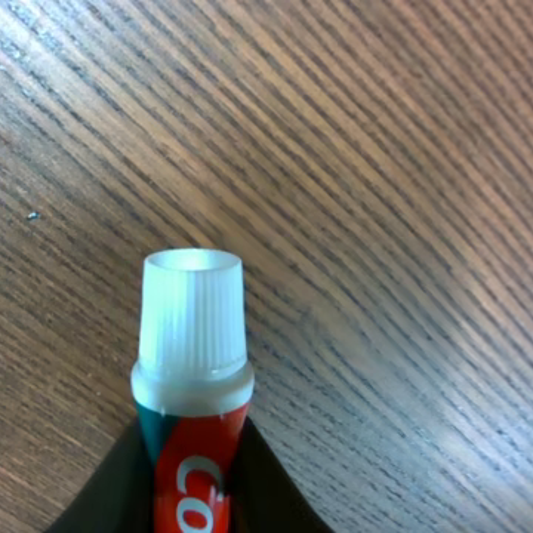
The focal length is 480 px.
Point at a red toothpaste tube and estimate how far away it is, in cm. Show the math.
Location: (193, 375)
Edges: (133, 390), (252, 390)
Apparent span = 252 − 133 = 119 px
True span ≈ 1.9 cm
Depth = focal length × true span / apparent span = 480 × 1.9 / 119 = 7.7 cm
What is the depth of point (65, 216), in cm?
8.7
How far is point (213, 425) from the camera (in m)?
0.073
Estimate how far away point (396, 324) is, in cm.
9.6
